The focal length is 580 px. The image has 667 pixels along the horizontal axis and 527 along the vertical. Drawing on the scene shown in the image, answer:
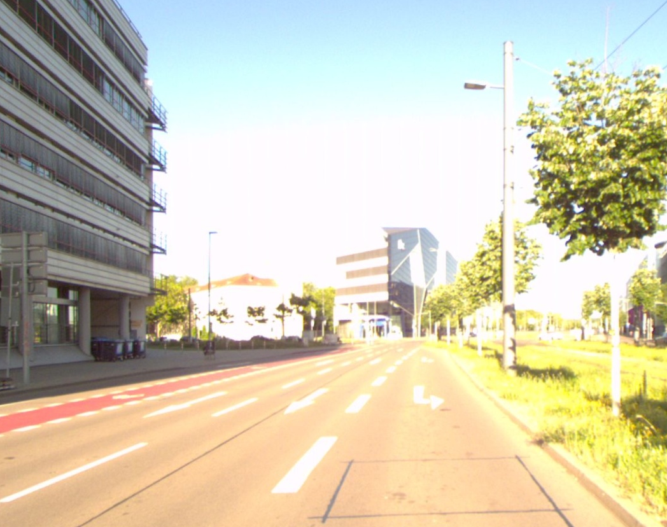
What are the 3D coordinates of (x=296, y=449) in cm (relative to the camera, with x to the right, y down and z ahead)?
(-48, 273, 838)

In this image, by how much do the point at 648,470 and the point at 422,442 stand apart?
381 centimetres

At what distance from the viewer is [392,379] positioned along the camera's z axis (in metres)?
20.0

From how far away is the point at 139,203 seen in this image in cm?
4228

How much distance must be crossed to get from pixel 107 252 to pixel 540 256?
26677 millimetres

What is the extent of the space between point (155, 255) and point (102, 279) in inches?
501

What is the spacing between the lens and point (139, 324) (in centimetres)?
4674

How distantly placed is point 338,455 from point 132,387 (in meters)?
15.0

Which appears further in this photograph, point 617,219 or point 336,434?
point 336,434

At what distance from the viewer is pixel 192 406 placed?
1458 cm

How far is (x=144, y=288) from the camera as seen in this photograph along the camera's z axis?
42037 mm

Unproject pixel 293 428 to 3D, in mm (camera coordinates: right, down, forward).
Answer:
(-649, 2983, 10316)

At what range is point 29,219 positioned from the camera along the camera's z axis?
28.4m

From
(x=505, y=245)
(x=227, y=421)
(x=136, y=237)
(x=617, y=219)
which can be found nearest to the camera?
(x=617, y=219)

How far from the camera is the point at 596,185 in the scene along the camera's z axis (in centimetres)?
756

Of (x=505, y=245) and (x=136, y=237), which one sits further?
(x=136, y=237)

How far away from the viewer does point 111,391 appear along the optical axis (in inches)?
775

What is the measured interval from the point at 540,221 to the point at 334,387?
32.8ft

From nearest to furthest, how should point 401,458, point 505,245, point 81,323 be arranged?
point 401,458 → point 505,245 → point 81,323

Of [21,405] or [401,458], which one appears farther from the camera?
[21,405]

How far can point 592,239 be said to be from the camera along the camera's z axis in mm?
8547

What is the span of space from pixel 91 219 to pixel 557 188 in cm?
3056

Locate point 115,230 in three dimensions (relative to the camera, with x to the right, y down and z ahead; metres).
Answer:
(-12.80, -1.72, 37.82)
